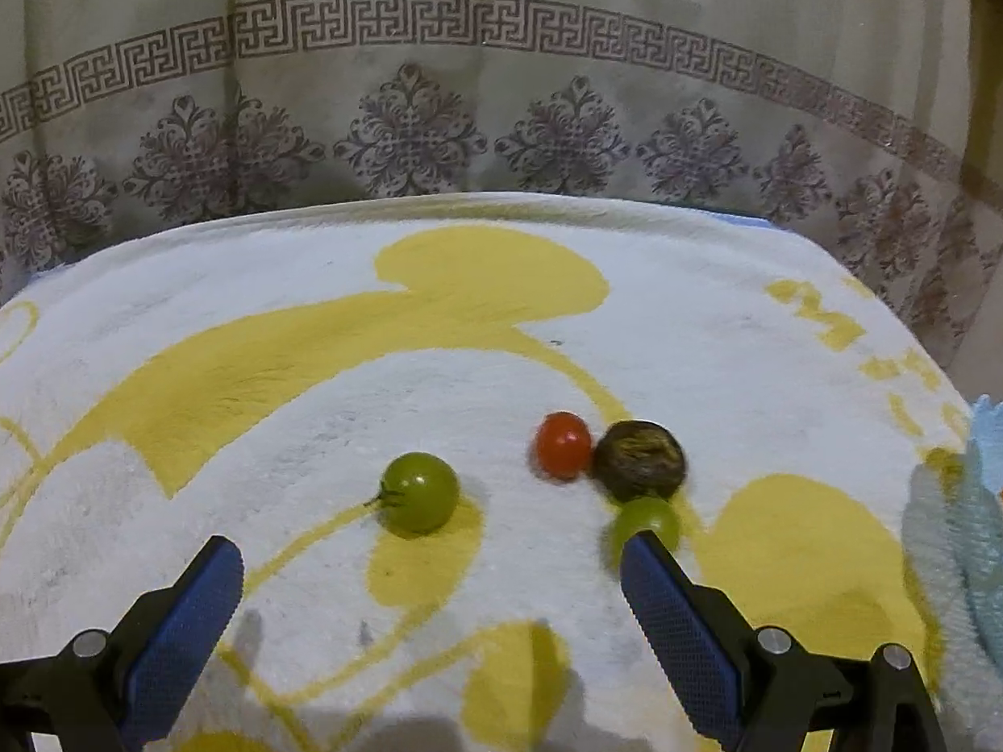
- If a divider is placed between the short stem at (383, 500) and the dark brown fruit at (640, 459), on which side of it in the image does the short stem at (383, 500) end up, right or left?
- Left.
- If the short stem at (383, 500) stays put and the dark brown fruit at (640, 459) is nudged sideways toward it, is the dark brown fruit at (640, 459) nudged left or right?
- Left.
